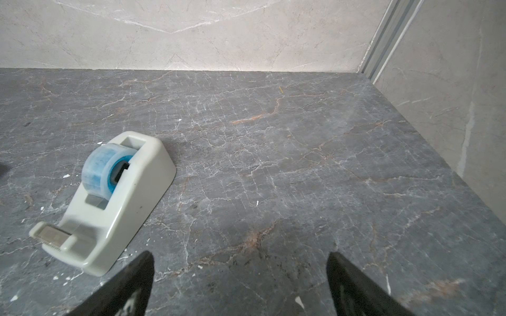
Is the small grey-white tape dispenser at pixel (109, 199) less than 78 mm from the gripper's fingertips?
Nope
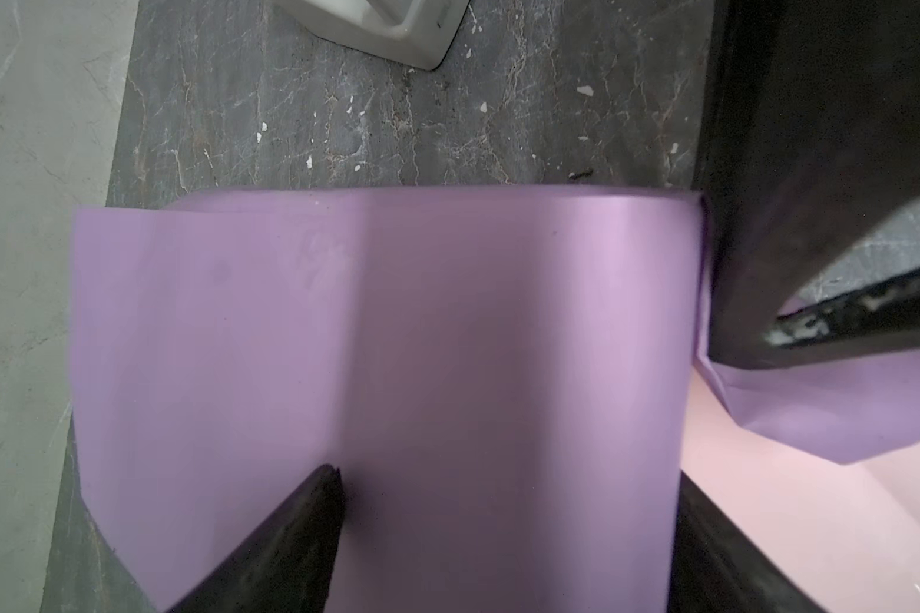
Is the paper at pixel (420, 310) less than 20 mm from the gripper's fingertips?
Nope
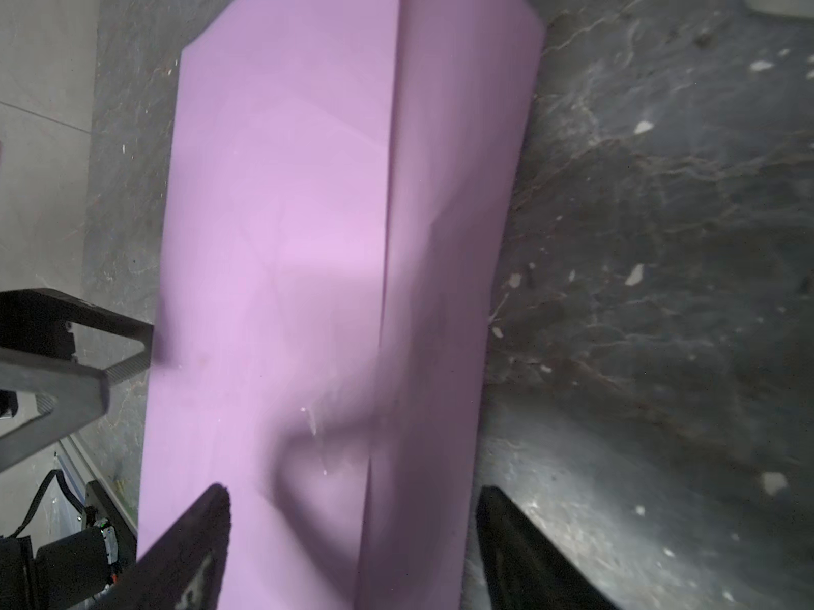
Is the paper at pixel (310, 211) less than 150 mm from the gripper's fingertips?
Yep
